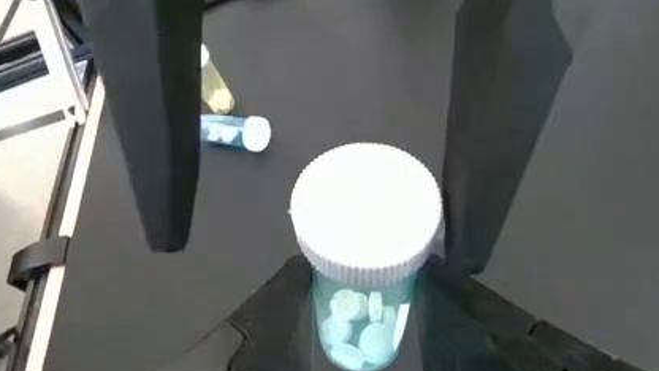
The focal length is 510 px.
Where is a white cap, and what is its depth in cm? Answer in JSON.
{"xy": [366, 200], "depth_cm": 9.5}
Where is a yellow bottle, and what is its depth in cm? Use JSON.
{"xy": [216, 94], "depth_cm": 44.2}
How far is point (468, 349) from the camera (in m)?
0.074
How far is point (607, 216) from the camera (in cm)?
29.3
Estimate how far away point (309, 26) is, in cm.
48.1
